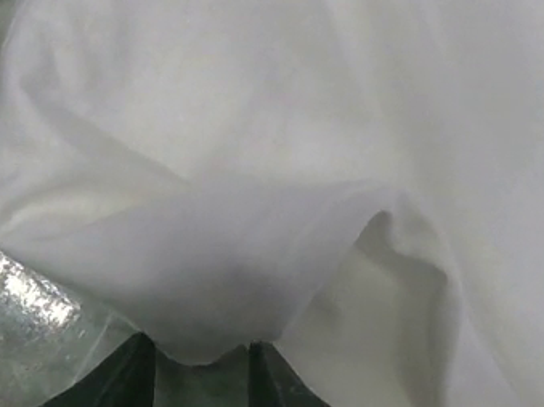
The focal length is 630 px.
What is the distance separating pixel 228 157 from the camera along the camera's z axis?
155 millimetres

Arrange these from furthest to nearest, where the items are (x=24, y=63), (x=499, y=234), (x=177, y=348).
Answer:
(x=499, y=234) > (x=177, y=348) > (x=24, y=63)

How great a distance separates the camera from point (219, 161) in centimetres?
15.4

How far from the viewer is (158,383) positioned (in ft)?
0.52

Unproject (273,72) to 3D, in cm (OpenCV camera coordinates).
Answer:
(0.0, -3.1, 15.8)

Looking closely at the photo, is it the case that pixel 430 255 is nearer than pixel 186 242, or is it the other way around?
pixel 186 242

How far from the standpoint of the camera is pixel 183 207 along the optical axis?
0.427 ft

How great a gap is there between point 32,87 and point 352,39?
0.08 m

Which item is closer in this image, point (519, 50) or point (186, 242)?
point (186, 242)

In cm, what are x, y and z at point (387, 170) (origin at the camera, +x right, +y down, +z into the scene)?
(2.9, -0.8, 16.3)

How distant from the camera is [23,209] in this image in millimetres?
123

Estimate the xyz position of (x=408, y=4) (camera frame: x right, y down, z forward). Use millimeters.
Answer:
(33, -48, 162)

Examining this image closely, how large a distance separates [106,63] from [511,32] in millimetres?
100

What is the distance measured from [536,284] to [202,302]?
9.3 cm

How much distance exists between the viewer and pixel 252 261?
0.423ft

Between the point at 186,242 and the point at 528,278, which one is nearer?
the point at 186,242

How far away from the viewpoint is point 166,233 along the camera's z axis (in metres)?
0.13

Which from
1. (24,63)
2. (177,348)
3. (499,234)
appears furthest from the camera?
(499,234)

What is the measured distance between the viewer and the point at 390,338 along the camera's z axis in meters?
0.16

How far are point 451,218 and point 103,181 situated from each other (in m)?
0.09

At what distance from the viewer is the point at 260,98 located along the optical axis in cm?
15.8

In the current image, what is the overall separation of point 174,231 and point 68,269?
0.077 ft
